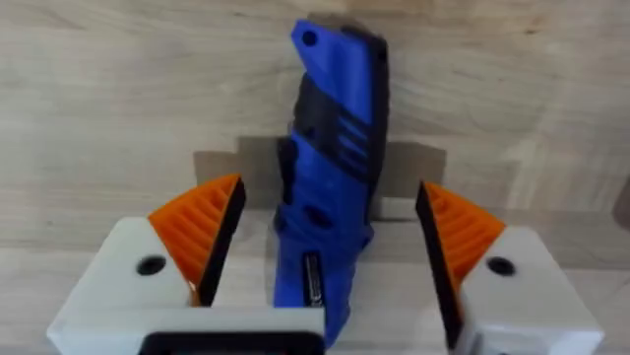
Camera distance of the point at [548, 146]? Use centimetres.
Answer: about 21.9 cm
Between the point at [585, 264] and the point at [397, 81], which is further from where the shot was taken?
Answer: the point at [585, 264]
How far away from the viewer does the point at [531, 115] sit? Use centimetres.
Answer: about 21.1 cm
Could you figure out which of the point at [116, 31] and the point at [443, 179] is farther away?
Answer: the point at [443, 179]
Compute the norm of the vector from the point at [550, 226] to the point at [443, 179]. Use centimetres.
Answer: about 8.4 cm
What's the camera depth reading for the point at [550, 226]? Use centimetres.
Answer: about 24.1 cm
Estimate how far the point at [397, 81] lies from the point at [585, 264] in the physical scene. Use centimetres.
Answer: about 19.2 cm
